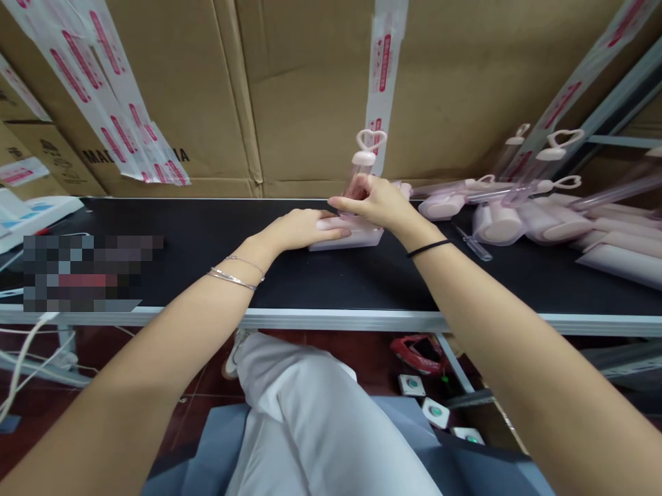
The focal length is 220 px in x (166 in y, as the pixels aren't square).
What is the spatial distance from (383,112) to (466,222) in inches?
12.31

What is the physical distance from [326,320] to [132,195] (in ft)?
1.961

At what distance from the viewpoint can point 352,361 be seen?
2.892 ft

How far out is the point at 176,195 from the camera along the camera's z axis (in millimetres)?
479

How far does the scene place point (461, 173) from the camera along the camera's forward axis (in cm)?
52.6

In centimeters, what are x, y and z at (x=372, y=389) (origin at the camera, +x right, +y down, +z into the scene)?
(14.2, 67.8, 83.2)

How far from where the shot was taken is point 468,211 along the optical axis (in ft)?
1.570

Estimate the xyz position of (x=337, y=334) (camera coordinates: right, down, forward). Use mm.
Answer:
(20, 501, 974)

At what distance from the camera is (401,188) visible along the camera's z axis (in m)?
0.494

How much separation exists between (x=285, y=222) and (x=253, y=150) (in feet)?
0.980

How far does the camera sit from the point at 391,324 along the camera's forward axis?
247 millimetres

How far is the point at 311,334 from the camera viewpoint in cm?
96.1

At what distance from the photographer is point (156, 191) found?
1.529 ft

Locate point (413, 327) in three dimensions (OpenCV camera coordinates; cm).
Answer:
(8.5, 11.2, 25.2)

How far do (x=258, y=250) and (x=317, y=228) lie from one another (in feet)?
0.305

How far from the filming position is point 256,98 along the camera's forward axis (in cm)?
37.5

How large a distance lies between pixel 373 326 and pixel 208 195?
19.92 inches

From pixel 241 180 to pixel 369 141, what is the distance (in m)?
0.291
